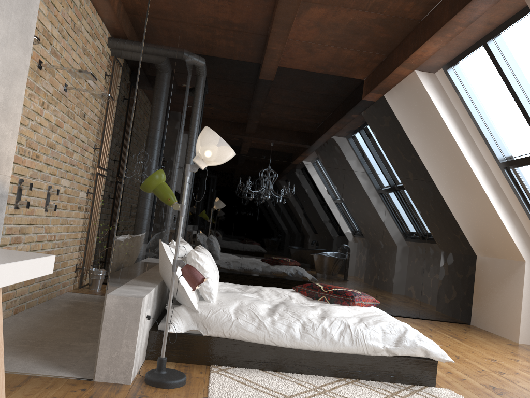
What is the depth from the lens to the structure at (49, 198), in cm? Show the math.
Edges: (50, 185), (46, 212)
Actual span across the view ≈ 25.3 cm
Apparent span = √((50 - 46)² + (212 - 185)²) = 27 px
Focal length ≈ 460 px
Depth = focal length × actual span / apparent span = 460 × 25.3 / 27 = 431.0 cm
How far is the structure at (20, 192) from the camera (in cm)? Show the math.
Edges: (23, 179), (17, 209)
Actual span across the view ≈ 24.6 cm
Apparent span = √((23 - 17)² + (209 - 179)²) = 31 px
Depth = focal length × actual span / apparent span = 460 × 24.6 / 31 = 365.0 cm
